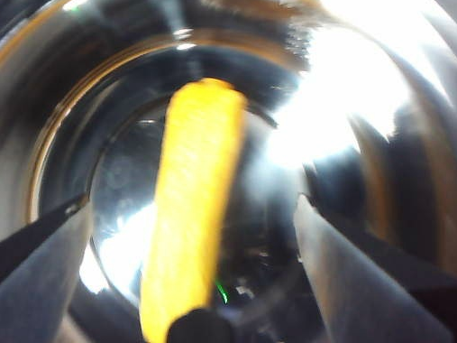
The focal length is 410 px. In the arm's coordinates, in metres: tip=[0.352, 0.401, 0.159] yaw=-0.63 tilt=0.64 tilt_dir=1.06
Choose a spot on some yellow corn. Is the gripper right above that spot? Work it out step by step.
Yellow corn: at (195, 180)
Going straight down, the gripper lands at: (204, 213)
Offset right in the image ≈ -0.005 m
Offset up in the image ≈ 0.015 m
Image right, in the arm's axes = (cos(yaw), sin(yaw)) = (cos(-0.63), sin(-0.63)) = (0.808, -0.589)
Image up, in the arm's axes = (-sin(yaw), cos(yaw)) = (0.589, 0.808)
Move = offset right × image right + offset up × image up = -0.005 × (0.808, -0.589) + 0.015 × (0.589, 0.808) = (0.005, 0.015) m
Goal = tip + move = (0.352, 0.401) + (0.005, 0.015) = (0.357, 0.416) m
Length of the move = √(0.005² + 0.015²) = 0.016 m
Lined up (within 0.02 m)? 0.016 < 0.02, so yes
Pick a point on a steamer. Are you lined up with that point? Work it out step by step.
Steamer: at (5, 90)
Going straight down, the gripper lands at: (204, 213)
Offset right in the image ≈ -0.094 m
Offset up in the image ≈ 0.056 m
Image right, in the arm's axes = (cos(yaw), sin(yaw)) = (cos(-0.63), sin(-0.63)) = (0.808, -0.589)
Image up, in the arm's axes = (-sin(yaw), cos(yaw)) = (0.589, 0.808)
Move = offset right × image right + offset up × image up = -0.094 × (0.808, -0.589) + 0.056 × (0.589, 0.808) = (-0.043, 0.101) m
Goal = tip + move = (0.352, 0.401) + (-0.043, 0.101) = (0.309, 0.502) m
Length of the move = √((-0.043)² + 0.101²) = 0.110 m
Lined up (within 0.02 m)? 0.110 ≥ 0.02, so no
